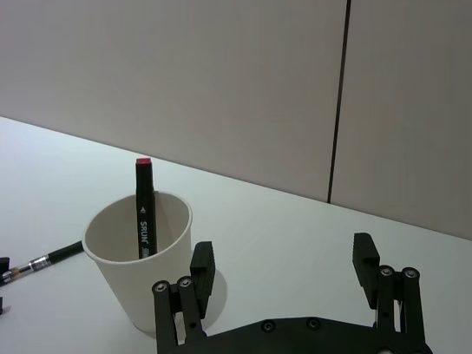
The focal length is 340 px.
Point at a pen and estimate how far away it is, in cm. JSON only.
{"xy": [143, 165], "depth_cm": 30.8}
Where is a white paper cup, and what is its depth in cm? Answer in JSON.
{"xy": [110, 234], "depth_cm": 31.5}
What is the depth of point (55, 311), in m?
0.368
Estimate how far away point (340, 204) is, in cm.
46.8
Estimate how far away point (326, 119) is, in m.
0.412
